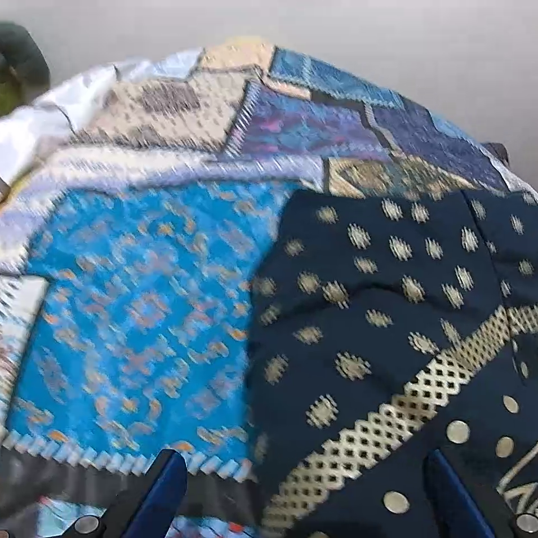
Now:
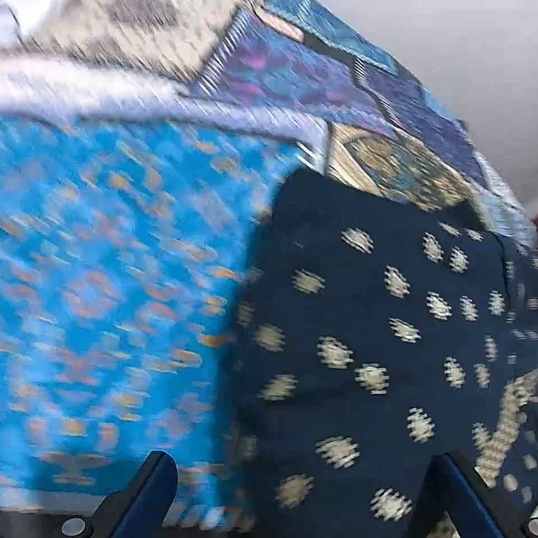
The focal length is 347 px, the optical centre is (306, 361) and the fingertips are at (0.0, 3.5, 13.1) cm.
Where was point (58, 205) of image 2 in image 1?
[122, 249]
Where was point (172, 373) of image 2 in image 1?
[206, 362]
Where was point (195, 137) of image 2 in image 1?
[218, 190]
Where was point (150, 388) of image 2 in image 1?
[188, 375]
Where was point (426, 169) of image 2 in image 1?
[418, 179]
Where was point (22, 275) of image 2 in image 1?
[96, 298]
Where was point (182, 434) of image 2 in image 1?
[212, 407]
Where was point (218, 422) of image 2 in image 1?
[241, 397]
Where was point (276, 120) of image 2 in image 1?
[280, 166]
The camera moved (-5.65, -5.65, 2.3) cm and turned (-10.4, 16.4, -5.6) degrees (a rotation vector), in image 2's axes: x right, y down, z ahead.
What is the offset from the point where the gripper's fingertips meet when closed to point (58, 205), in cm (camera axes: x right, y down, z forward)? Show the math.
Same point in image 1: (122, 249)
Lens distortion: too large to triangulate
Estimated depth ~ 15.3 cm
Right of the camera ~ -14.9 cm
Down from the camera ~ -9.4 cm
From the fingertips = (right, down, depth) - fingertips = (-14.9, -9.4, 15.3) - (0.0, 3.5, 13.1) = (-14.9, -12.9, 2.2) cm
Between the fingers? no
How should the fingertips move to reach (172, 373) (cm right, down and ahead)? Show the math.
Same point in image 1: (206, 362)
Lens distortion: small
Without the rotation = (206, 362) rotated by (10.4, -16.4, 5.6) degrees = (85, 277)
Shift in y = 277 - 373 = -96 px
Pixels from centre = 277 - 361 = -84 px
Depth = (focal length * move down - pixels from centre * move ahead) / shift = (347 * (-5.65) - (-84) * 2.3) / (-96) = (-1960.55 - (-193.2)) / (-96) = -1767.35 / (-96) = 18.4 cm
Right of the camera ~ -7.5 cm
Down from the camera ~ 0.7 cm
From the fingertips = (right, down, depth) - fingertips = (-7.5, 0.7, 18.4) - (0.0, 3.5, 13.1) = (-7.5, -2.8, 5.3) cm
Between the fingers? no
